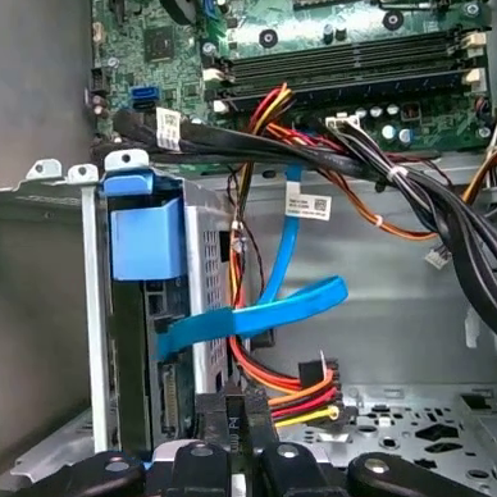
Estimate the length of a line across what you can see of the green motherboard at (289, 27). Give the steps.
Actual span ≈ 24.2 cm
Endpoints: (94, 27), (487, 27)
Span in the image = 487 - 94 = 393 px
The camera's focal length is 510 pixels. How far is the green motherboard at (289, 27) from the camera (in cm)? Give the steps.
Depth = focal length · actual span / span in the image = 510 · 24.2 / 393 = 31.4 cm
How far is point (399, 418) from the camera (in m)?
0.283
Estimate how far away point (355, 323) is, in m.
0.317
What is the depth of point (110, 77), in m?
0.342
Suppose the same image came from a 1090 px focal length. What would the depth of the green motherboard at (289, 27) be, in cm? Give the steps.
Depth = focal length · actual span / span in the image = 1090 · 24.2 / 393 = 67.1 cm
